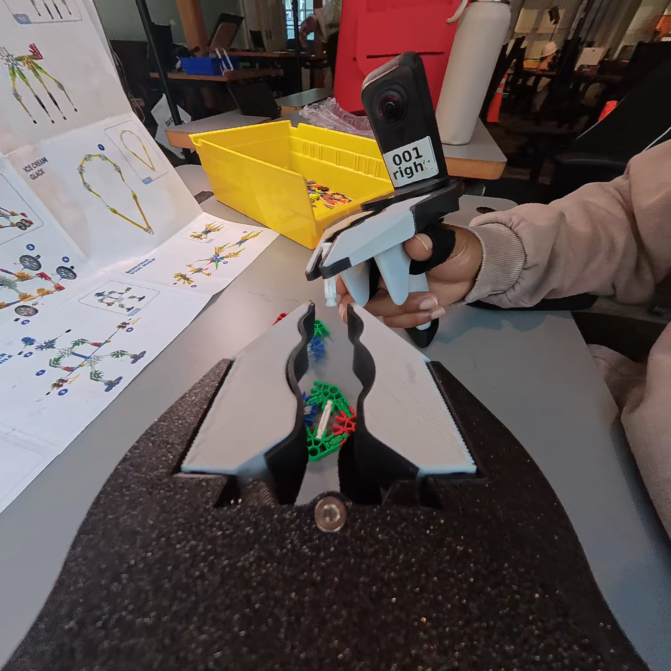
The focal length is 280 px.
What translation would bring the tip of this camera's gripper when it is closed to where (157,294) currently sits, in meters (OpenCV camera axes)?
(-0.210, -0.034, 0.179)

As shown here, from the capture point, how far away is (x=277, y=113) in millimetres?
968

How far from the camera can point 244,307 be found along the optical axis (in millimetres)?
320

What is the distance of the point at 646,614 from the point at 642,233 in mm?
309

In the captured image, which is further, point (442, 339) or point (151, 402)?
point (442, 339)

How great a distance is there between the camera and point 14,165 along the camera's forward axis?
27.5 cm

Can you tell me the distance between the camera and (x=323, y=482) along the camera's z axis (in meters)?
0.193

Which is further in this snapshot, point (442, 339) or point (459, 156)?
point (459, 156)

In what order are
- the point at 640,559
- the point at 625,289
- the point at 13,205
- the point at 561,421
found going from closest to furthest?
the point at 640,559 < the point at 561,421 < the point at 13,205 < the point at 625,289

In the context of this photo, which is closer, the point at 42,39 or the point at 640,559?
the point at 640,559

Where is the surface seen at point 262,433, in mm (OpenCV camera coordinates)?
(-18, 25, 71)

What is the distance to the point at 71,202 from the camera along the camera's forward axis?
0.325 metres

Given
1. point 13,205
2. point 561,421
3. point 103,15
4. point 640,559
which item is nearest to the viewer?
point 640,559

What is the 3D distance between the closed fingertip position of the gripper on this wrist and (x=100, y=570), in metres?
0.125

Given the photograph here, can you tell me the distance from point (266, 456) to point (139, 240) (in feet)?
1.446

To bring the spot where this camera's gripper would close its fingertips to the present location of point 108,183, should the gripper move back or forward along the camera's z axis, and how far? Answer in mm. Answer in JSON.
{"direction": "forward", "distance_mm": 204}

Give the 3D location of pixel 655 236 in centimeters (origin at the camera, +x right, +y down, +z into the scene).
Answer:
(30.5, -9.4, 26.8)

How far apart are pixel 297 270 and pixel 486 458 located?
342 mm

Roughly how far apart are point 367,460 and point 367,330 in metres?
0.050

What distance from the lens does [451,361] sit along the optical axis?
0.884 ft

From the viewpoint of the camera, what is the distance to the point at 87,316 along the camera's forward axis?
0.303m

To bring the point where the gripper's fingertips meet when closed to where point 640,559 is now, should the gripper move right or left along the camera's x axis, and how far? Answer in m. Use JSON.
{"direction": "right", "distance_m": 0.180}

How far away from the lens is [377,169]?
0.480 meters

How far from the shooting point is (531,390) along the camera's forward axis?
0.249m

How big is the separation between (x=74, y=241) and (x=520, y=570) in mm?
467

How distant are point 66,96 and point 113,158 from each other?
2.46 inches

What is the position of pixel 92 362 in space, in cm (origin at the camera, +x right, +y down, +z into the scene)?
(-22.4, 2.5, 25.9)
